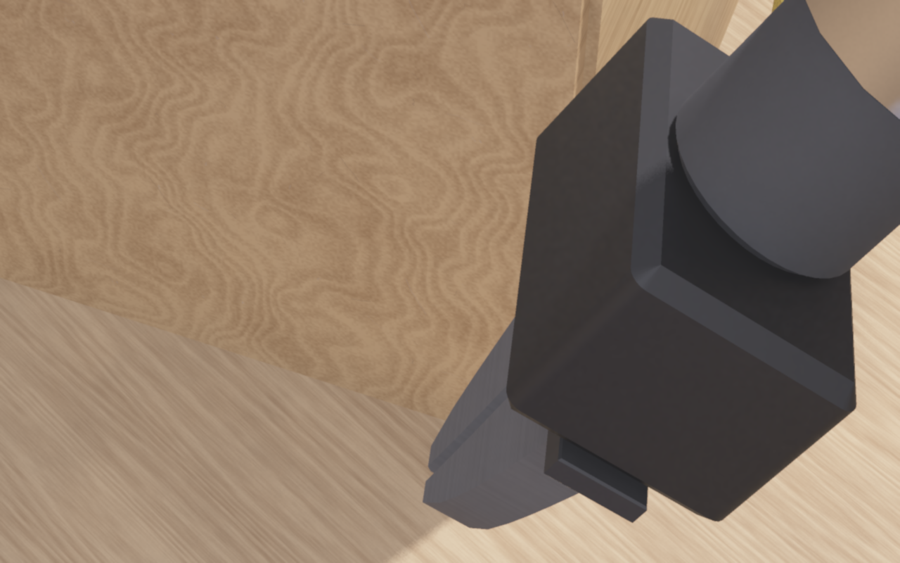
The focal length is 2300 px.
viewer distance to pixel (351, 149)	0.687 metres
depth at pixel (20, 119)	0.737 metres
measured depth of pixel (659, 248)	0.451 metres
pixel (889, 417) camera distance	0.787 metres
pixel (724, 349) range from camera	0.454 metres
